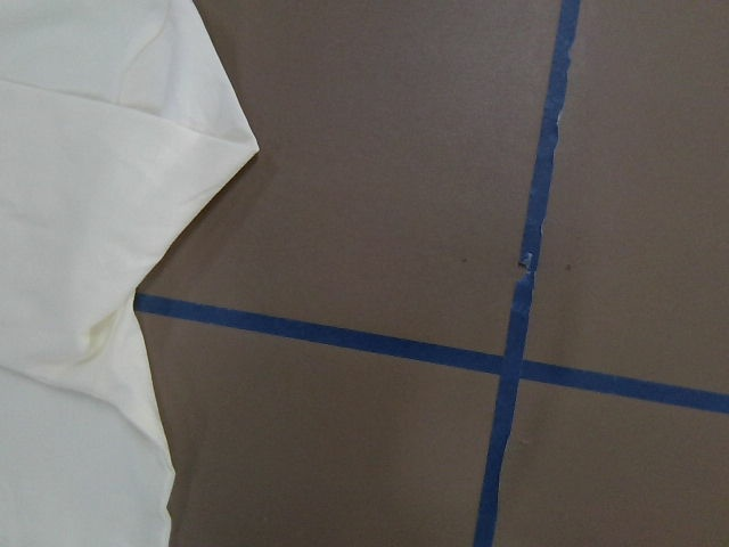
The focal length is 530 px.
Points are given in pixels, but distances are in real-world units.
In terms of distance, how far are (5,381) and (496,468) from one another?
27.1 cm

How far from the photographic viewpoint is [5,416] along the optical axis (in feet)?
0.947

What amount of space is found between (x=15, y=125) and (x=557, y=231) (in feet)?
1.010

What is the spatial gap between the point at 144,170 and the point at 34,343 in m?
0.111

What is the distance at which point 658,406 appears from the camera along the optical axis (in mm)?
276

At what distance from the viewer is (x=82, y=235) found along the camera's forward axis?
0.287 m

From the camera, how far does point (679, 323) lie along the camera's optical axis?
27.7 centimetres

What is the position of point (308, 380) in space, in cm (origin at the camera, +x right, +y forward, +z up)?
(-3.1, 28.4, -5.8)

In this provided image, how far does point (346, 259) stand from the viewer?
287 mm

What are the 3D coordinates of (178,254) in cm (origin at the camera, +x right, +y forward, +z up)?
(-10.4, 29.1, 0.9)

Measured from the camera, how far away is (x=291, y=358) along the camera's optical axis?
0.285 meters

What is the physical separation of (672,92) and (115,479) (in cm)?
36.5

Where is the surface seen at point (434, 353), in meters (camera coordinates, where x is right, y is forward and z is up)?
(0.037, 0.282, -0.044)

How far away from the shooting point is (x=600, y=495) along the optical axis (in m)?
0.275

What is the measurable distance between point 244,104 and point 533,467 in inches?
9.92

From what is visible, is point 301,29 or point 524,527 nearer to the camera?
point 524,527

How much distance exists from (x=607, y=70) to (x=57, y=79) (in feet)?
1.010

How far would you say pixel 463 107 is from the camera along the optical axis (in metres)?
0.289

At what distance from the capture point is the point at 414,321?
283 mm
